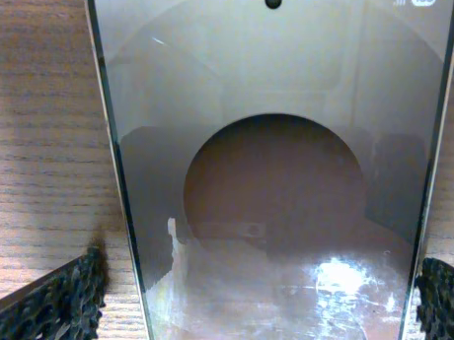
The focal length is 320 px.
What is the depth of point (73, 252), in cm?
9.6
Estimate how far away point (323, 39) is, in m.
0.07
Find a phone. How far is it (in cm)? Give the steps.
Pixel: (273, 84)
Edge pixels: (113, 162), (435, 162)
Span in the image = 435 − 113 = 322 px
Physical span ≈ 7.9 cm
Distance = focal length × physical span / span in the image = 320 × 7.9 / 322 = 7.9 cm
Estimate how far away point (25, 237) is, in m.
0.09
